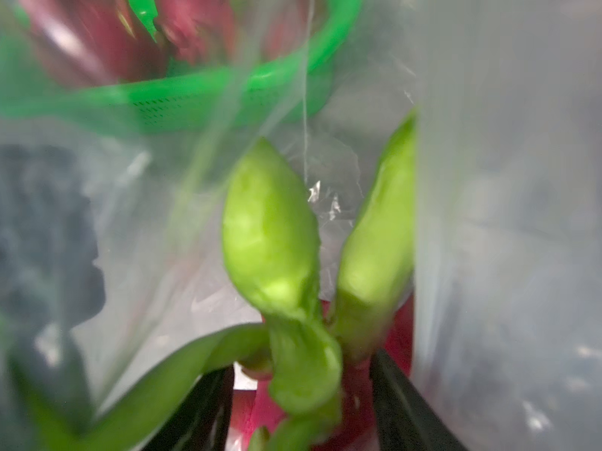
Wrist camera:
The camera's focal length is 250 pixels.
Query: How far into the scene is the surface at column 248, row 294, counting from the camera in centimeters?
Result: The surface at column 248, row 294 sits about 7.9 cm away.
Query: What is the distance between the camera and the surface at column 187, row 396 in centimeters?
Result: Its depth is about 7.3 cm.
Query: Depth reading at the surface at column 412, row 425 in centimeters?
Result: Roughly 6.3 cm from the viewpoint.
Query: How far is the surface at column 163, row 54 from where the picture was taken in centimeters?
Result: Around 24.1 cm.
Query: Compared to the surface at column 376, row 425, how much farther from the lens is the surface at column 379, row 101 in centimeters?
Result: The gap is 15.7 cm.
